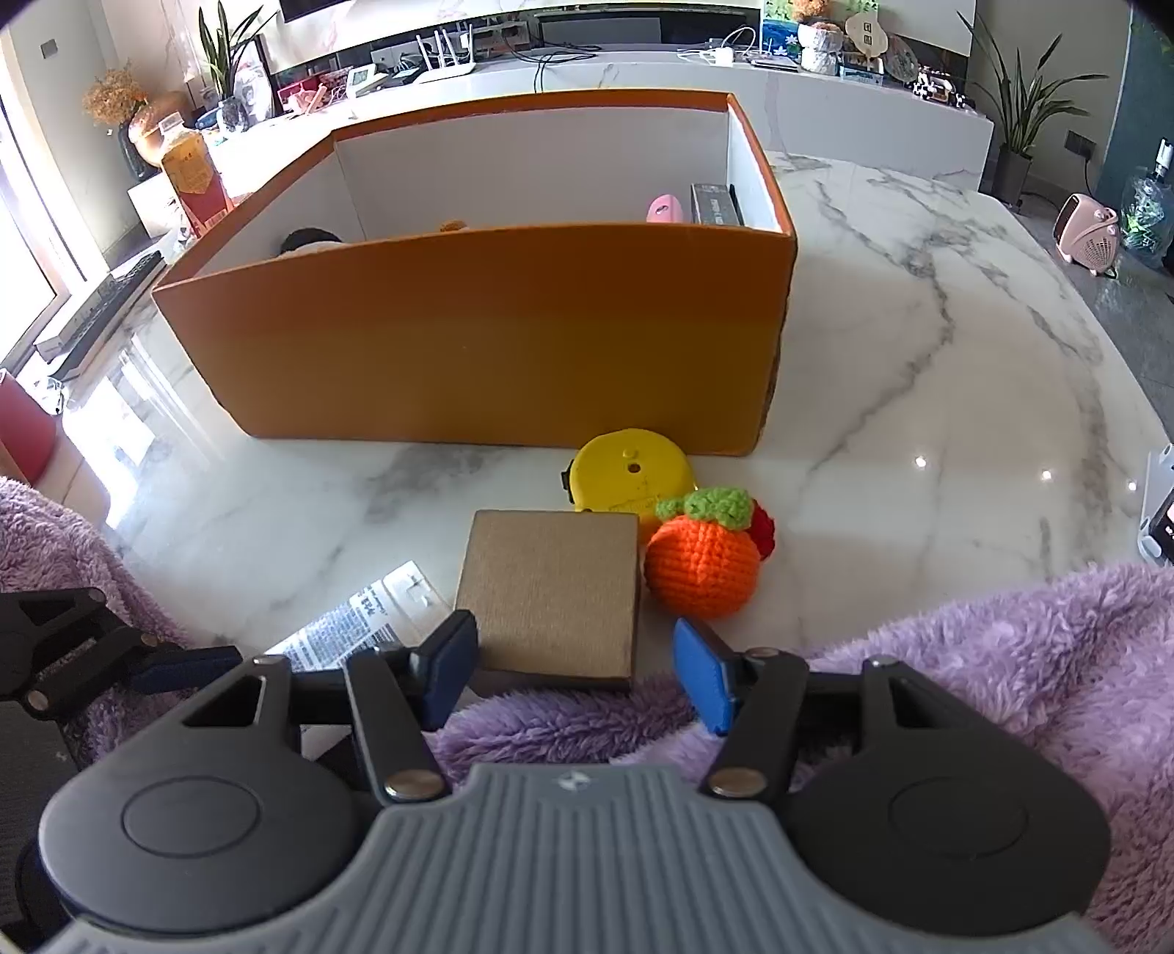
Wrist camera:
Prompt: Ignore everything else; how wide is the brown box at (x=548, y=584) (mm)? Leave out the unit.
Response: 58

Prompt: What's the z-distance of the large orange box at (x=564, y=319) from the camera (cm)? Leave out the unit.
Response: 20

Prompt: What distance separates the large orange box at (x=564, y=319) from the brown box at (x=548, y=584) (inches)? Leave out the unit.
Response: 4

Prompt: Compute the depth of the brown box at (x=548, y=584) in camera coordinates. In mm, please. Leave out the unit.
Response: 175

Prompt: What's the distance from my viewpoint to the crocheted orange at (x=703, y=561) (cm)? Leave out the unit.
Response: 18

